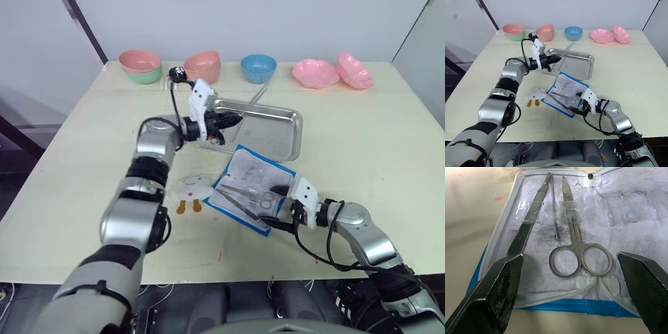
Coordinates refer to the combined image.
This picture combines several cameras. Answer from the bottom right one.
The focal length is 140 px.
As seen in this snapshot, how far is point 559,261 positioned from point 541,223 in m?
0.04

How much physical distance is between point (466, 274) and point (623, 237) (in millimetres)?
119

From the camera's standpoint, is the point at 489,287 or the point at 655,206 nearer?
the point at 489,287

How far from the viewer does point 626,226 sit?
11.3cm

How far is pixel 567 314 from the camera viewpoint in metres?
0.08

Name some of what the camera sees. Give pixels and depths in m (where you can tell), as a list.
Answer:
- thin probe (554, 215): 0.123 m
- flat silver handle (528, 227): 0.116 m
- lining rest ring-handled scissors (575, 248)

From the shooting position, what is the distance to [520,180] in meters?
0.15

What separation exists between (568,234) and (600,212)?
0.04 m

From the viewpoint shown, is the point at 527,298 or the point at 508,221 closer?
the point at 527,298

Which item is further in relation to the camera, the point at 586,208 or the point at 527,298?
the point at 586,208

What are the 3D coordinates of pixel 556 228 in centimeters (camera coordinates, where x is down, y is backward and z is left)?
(-1.7, -11.6, -0.1)

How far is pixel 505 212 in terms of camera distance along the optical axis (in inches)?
4.92

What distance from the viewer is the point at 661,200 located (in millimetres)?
120

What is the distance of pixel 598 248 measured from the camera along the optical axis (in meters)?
0.10

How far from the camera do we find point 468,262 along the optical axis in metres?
0.10

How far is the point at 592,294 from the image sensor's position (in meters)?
0.09

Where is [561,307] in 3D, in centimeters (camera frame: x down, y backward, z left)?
(3.5, -8.3, -0.3)

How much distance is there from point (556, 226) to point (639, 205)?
0.260ft
